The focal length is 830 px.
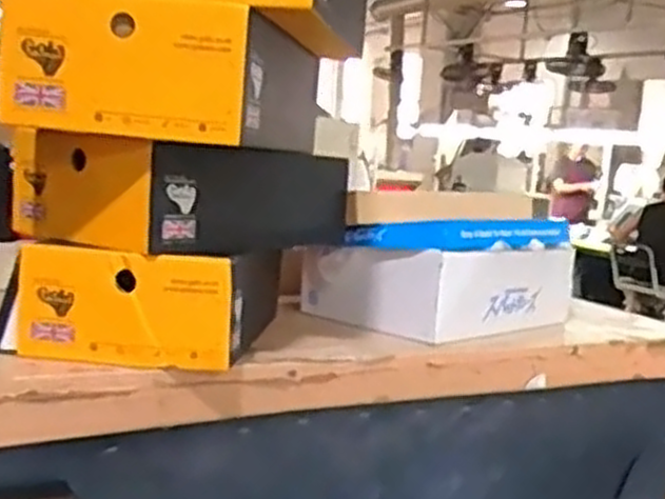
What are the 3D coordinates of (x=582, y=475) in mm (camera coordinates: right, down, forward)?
(328, 297, 1054)

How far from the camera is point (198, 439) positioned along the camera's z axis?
0.818 metres

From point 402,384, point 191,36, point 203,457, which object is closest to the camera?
point 191,36

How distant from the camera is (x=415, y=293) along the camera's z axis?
98.8 cm

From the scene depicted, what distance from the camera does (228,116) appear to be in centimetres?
73.3

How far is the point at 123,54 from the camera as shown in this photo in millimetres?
742

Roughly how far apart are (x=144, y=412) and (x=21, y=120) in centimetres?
28.3

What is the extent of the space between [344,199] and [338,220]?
0.091 ft

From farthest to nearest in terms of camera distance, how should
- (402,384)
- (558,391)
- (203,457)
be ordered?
1. (558,391)
2. (402,384)
3. (203,457)

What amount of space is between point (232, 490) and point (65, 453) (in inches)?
6.58

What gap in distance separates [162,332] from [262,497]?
208 millimetres

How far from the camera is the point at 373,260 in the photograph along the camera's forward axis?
102.5 cm

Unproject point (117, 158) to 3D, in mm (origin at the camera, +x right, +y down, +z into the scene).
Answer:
(-192, -82, 779)

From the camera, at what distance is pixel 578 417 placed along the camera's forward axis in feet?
3.351

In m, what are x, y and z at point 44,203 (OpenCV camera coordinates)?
(-0.283, -0.045, 0.862)

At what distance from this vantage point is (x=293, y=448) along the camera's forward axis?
0.864m

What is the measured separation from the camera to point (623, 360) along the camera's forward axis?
1.065 m

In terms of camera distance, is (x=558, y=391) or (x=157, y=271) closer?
(x=157, y=271)

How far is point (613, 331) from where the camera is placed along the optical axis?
3.874 ft

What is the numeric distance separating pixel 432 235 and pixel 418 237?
1.7 centimetres

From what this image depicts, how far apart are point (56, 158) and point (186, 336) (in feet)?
0.711

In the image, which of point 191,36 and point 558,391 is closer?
point 191,36
